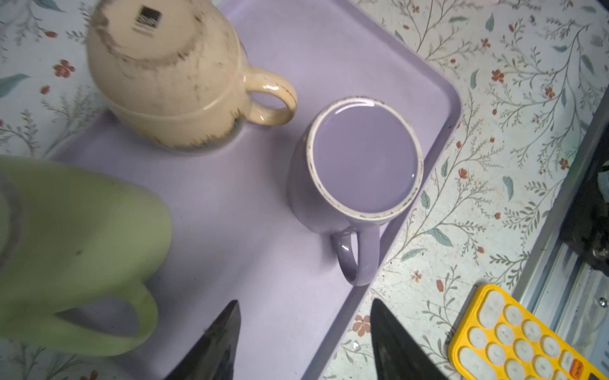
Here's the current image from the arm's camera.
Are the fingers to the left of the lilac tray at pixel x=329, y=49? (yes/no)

Yes.

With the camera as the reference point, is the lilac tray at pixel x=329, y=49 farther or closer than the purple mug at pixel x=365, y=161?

Farther.

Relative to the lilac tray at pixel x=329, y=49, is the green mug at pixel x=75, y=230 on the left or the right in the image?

Left.

